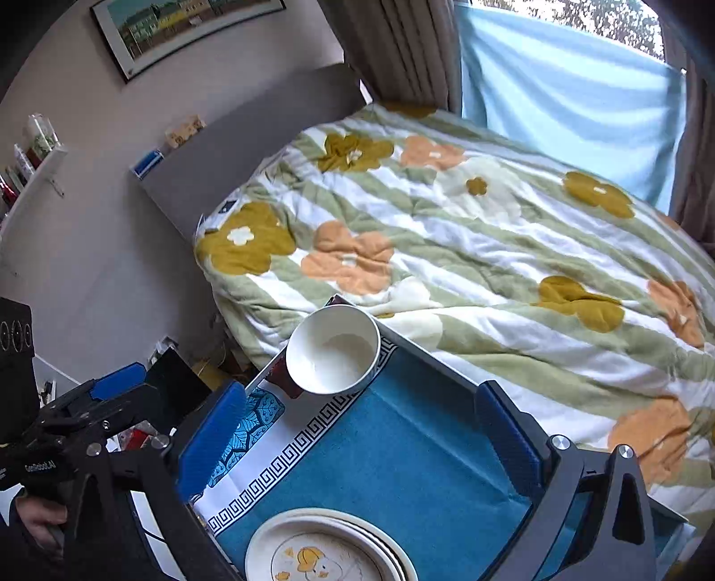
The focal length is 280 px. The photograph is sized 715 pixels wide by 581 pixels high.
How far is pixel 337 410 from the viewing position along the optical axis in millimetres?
318

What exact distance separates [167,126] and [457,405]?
1.134m

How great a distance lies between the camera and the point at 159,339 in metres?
0.998

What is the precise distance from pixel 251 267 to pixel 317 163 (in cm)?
47.3

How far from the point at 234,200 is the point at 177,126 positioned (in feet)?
1.295

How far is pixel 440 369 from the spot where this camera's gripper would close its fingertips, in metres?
0.197

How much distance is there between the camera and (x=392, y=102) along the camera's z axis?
108.9cm

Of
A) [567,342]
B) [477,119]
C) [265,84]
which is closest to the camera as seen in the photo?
[567,342]

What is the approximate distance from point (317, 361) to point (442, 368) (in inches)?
6.22

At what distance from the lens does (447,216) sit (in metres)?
0.692

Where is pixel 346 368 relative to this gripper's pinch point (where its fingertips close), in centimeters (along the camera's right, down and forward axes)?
(-1.6, 4.5, 21.6)

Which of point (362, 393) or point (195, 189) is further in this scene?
point (195, 189)

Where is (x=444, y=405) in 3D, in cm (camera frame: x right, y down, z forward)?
(9.6, 11.2, 28.1)

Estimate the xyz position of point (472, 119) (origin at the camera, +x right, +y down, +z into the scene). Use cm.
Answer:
(57.1, -92.7, 105.7)

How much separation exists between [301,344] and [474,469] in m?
0.252

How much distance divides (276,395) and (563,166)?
3.573 feet

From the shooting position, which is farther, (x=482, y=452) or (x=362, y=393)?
(x=362, y=393)

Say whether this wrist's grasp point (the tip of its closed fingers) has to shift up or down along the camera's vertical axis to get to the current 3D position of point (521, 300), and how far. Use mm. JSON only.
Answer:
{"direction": "up", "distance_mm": 45}

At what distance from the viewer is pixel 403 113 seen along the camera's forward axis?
3.323ft

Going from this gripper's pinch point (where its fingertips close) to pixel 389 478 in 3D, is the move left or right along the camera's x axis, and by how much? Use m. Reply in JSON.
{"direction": "right", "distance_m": 0.033}

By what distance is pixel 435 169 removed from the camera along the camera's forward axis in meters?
0.788

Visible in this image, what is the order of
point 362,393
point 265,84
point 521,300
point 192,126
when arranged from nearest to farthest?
point 362,393
point 521,300
point 192,126
point 265,84

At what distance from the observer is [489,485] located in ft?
0.712

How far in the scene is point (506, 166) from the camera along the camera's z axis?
69.0 centimetres

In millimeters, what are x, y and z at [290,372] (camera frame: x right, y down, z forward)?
(-79, 80, 309)

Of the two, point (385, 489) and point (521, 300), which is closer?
point (385, 489)

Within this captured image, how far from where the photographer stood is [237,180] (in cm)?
87.4
